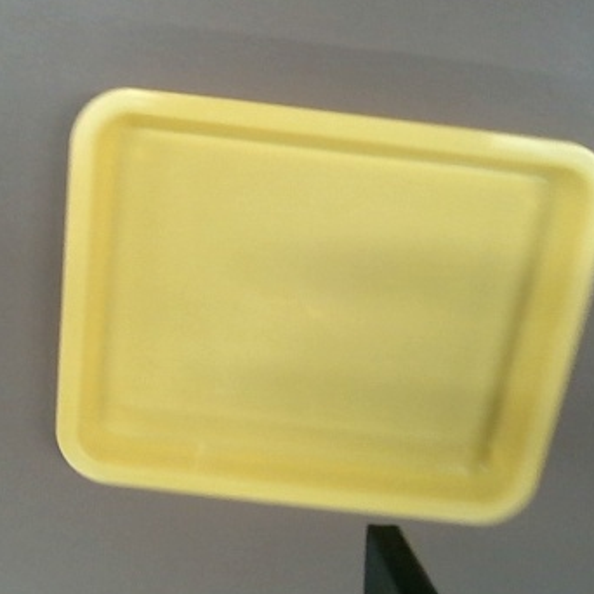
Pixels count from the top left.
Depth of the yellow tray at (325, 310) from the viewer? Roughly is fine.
Approximately 46 cm.
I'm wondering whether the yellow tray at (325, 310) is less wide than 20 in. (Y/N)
Y.
